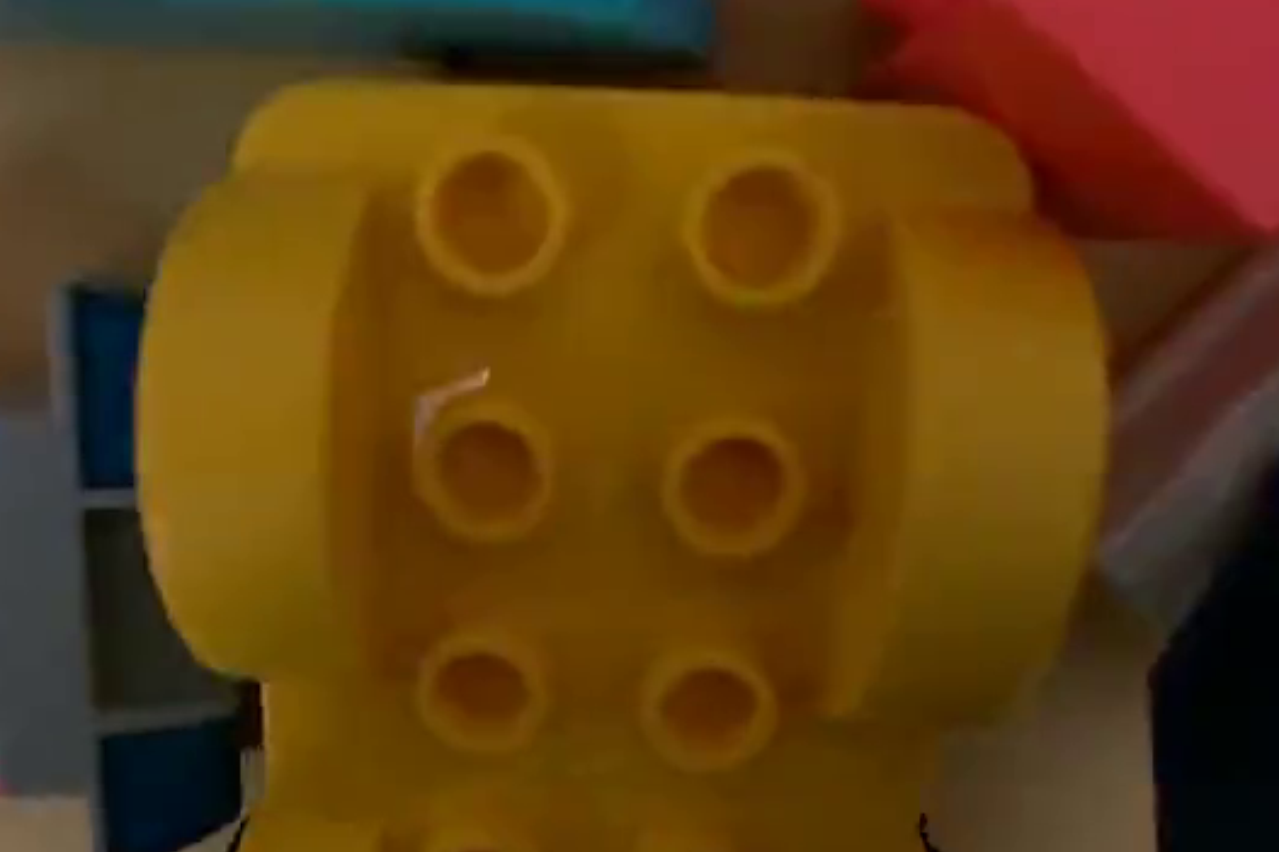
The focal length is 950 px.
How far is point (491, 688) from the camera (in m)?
0.069
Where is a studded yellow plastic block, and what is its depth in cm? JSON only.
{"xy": [600, 564], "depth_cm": 6.7}
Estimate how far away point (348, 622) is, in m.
0.062
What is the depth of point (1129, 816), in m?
0.093
